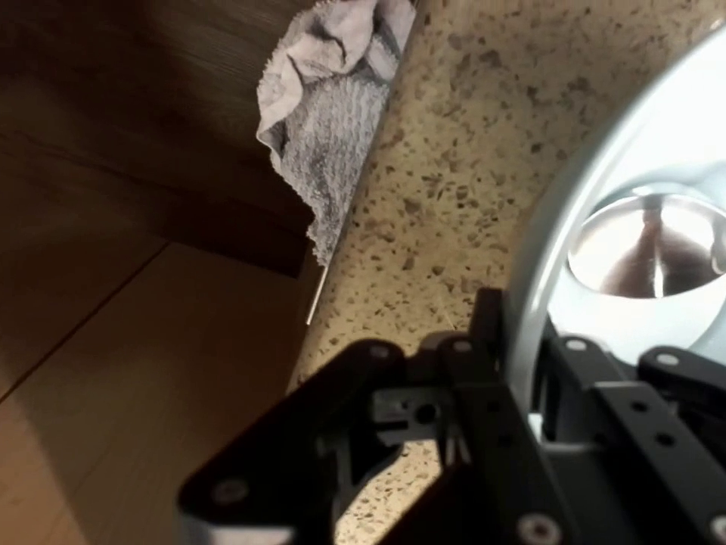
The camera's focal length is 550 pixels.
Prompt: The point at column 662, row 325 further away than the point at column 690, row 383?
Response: Yes.

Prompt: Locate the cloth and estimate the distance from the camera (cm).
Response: column 329, row 113, 27.1 centimeters

